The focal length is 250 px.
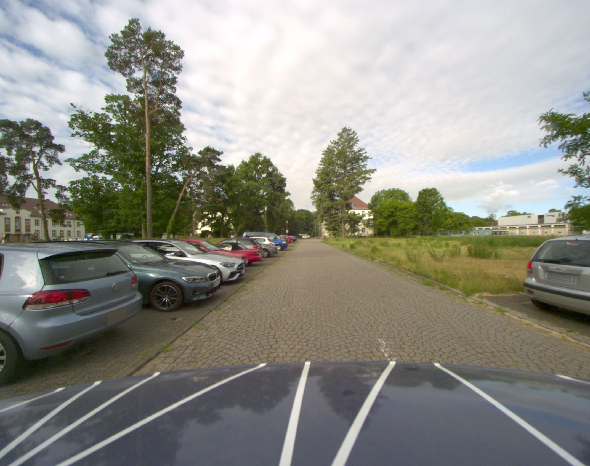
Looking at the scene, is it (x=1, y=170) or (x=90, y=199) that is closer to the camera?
(x=1, y=170)

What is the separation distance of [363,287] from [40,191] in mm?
59254

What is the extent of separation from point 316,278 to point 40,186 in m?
57.5

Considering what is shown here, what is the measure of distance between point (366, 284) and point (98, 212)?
76.3 metres

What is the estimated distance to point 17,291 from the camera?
2.84m

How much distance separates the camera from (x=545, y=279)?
13.4 ft

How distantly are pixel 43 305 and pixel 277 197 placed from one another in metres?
78.1

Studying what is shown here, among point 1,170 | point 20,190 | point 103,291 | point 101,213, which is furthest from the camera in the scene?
point 101,213

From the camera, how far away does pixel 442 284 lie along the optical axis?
7406 mm

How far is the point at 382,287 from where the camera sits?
24.1ft

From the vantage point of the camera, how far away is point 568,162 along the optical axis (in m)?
6.51

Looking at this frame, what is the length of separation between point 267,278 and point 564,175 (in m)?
11.8

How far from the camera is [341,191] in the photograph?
223 ft

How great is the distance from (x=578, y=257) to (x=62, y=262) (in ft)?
27.6

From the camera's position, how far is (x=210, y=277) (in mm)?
6081

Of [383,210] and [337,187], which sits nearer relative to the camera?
[337,187]

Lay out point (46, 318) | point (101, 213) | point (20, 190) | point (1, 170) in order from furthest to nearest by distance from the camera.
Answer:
point (101, 213), point (20, 190), point (1, 170), point (46, 318)

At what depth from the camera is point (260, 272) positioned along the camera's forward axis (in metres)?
11.6

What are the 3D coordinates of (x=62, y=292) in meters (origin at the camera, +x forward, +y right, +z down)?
(3.20, -2.80, 0.72)

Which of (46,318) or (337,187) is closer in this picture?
(46,318)

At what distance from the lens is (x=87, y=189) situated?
63.2 metres

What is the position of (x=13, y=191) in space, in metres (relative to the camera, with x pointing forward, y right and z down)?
(43.34, -45.25, -6.68)

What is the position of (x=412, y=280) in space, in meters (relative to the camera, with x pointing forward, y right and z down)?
(8.68, 4.20, 1.70)
